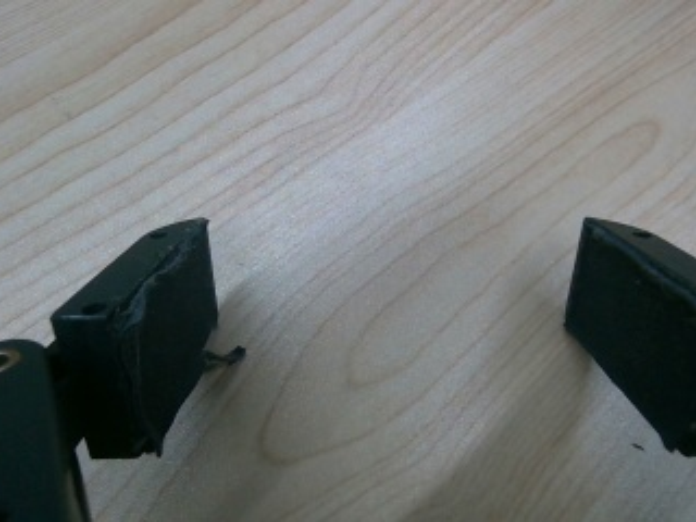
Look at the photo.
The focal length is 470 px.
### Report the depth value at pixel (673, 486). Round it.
Approximately 0.09m.

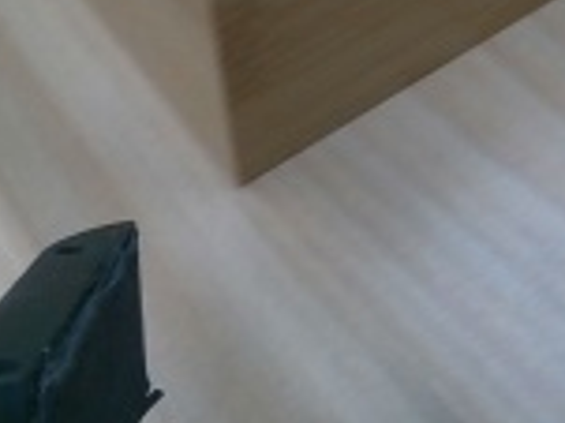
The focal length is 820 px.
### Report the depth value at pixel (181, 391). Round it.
Approximately 0.13m.

